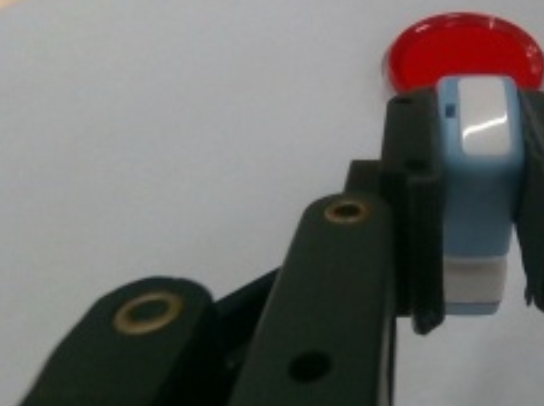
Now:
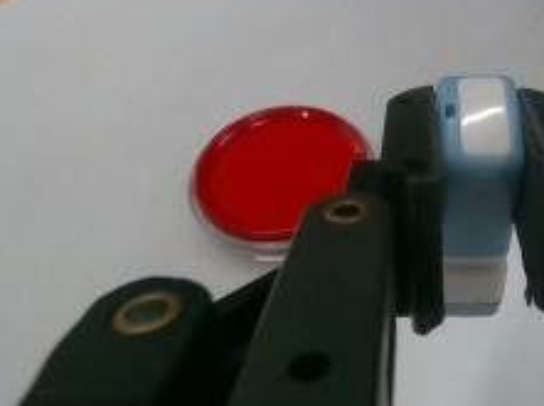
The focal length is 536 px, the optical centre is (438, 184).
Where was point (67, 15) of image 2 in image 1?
out of view
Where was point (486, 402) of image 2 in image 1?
out of view
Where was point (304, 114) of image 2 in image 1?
[481, 23]
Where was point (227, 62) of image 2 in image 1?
out of view
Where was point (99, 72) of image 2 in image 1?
out of view
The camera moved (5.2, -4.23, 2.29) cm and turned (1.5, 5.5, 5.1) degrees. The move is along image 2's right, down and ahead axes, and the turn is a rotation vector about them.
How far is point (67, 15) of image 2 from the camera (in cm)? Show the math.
Match in image 1: out of view, so can't triangulate
Estimated depth ≈ 31.9 cm
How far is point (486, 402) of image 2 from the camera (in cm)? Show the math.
Match in image 1: out of view, so can't triangulate
Estimated depth ≈ 18.6 cm
